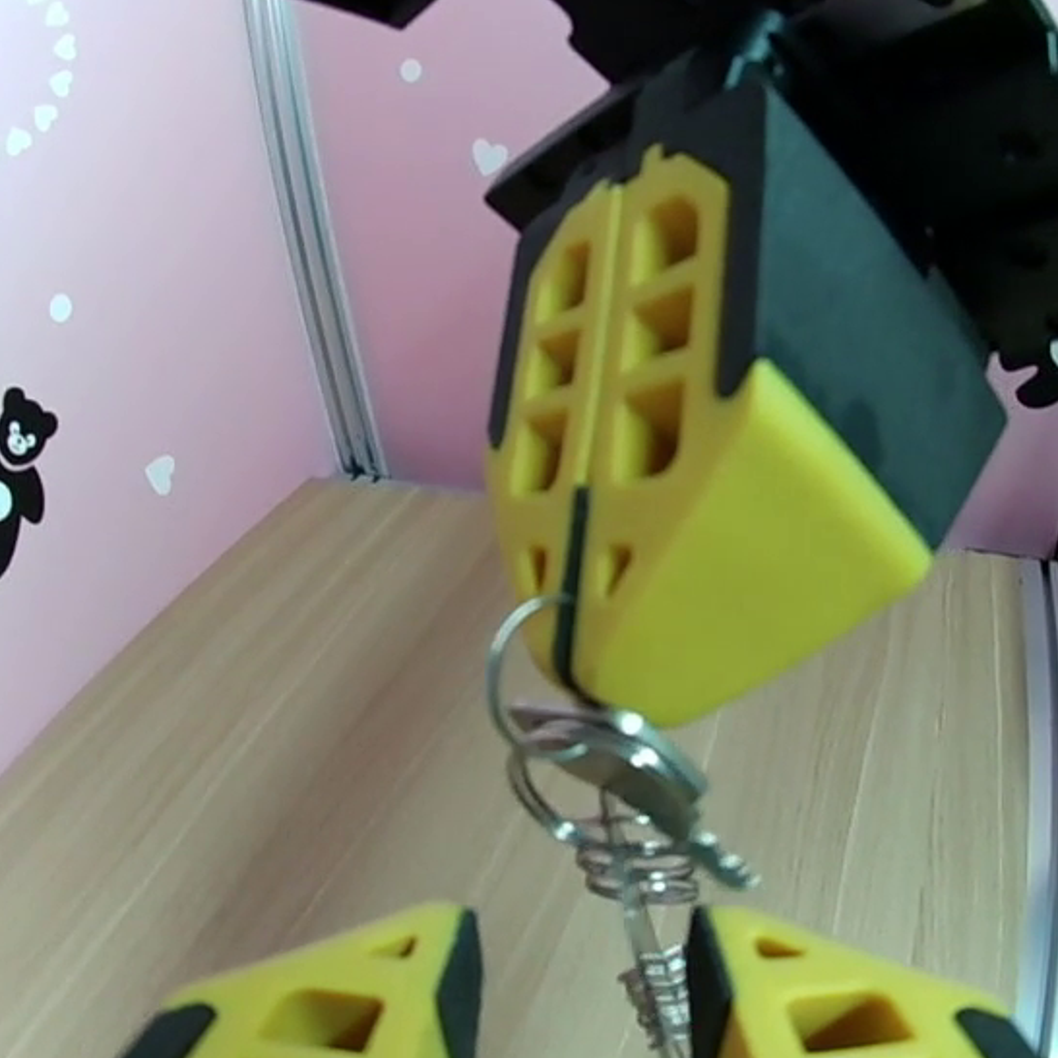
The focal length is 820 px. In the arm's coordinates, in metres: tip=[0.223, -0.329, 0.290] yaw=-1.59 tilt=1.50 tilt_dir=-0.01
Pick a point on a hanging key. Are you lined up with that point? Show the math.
Hanging key: at (648, 764)
Going straight down, the gripper lands at: (601, 933)
Offset right in the picture ~ 0.008 m
Offset up in the picture ~ 0.007 m
Picture right, in the arm's axes = (cos(yaw), sin(yaw)) = (cos(-1.59), sin(-1.59)) = (-0.019, -1.000)
Picture up, in the arm's axes = (-sin(yaw), cos(yaw)) = (1.000, -0.019)
Move = offset right * picture right + offset up * picture up = 0.008 * (-0.019, -1.000) + 0.007 * (1.000, -0.019) = (0.007, -0.008) m
Target = tip + move = (0.223, -0.329) + (0.007, -0.008) = (0.230, -0.337) m
Length of the move = sqrt(0.007**2 + (-0.008)**2) = 0.011 m
Lined up (within 0.02 m)? 0.011 < 0.02, so yes
